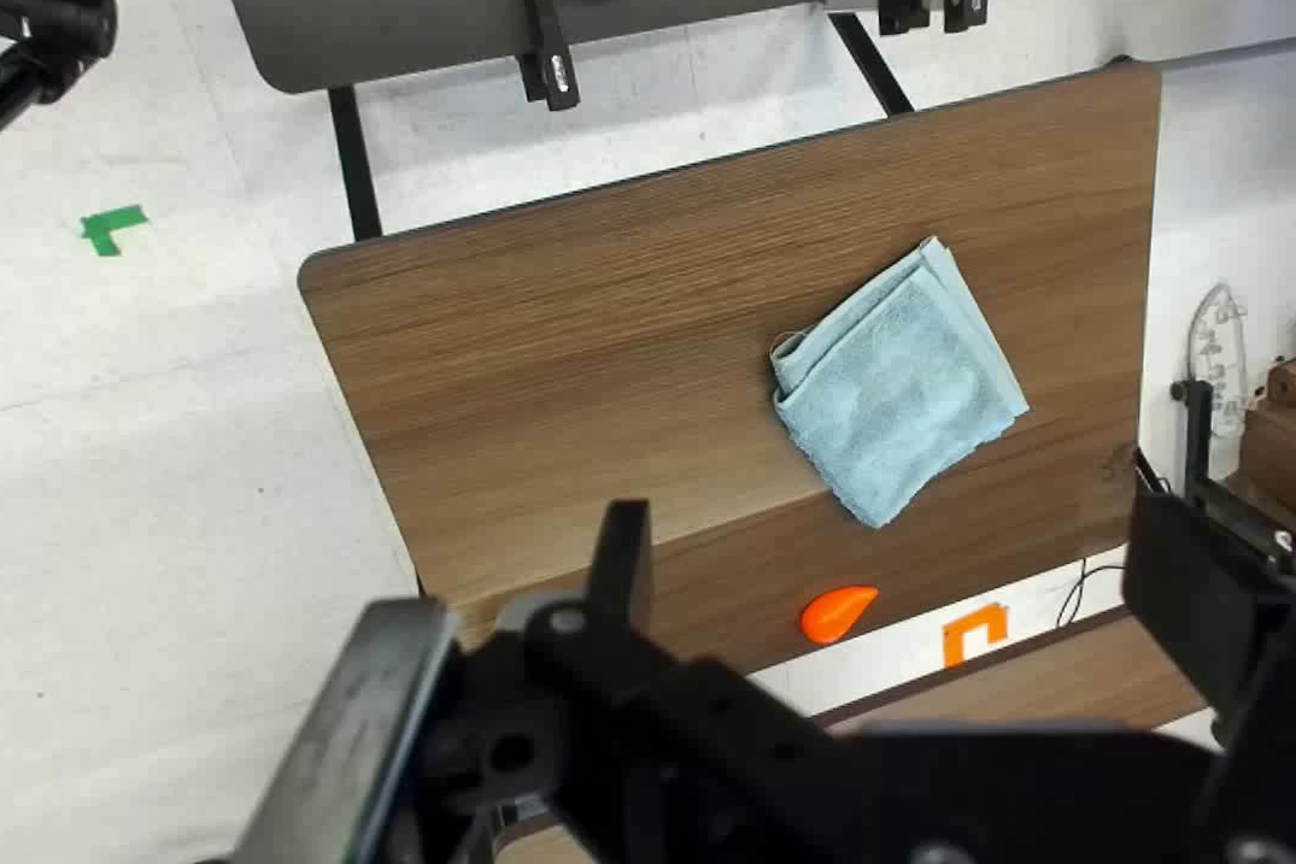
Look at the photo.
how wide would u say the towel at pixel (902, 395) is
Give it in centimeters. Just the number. 17.6
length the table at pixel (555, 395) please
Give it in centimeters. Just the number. 62.0
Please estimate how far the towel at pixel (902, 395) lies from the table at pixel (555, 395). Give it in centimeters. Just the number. 27.0
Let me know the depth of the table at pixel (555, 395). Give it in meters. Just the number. 0.639
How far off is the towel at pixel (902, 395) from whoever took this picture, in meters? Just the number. 0.704
